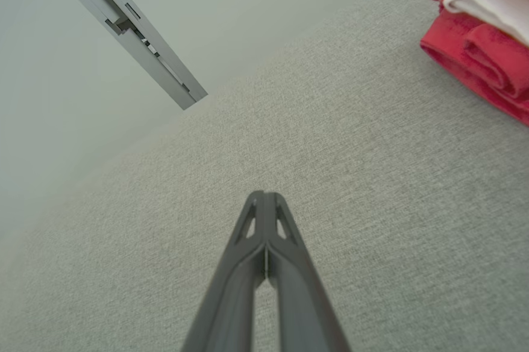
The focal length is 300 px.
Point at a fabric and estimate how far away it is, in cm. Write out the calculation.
Position in the image: (463, 43)
Edges: (488, 101), (526, 48)
Span in pixels = sqrt((526 - 488)^2 + (101 - 48)^2) = 65 px
Actual span: about 3.1 cm
Depth = focal length * actual span / span in pixels = 300 * 3.1 / 65 = 14.3 cm
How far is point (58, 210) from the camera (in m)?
0.442
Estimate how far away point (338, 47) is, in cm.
28.2
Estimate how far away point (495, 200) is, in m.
0.132
